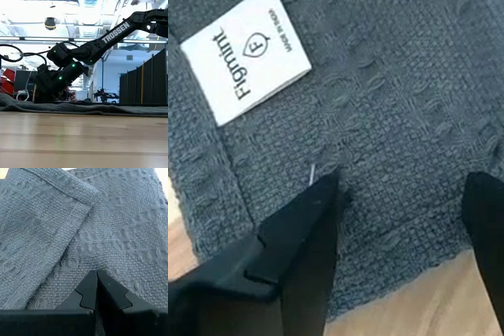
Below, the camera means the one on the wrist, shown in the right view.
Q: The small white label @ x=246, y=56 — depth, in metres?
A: Close to 0.113 metres.
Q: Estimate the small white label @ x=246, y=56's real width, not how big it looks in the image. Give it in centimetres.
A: Around 2.9 centimetres across.
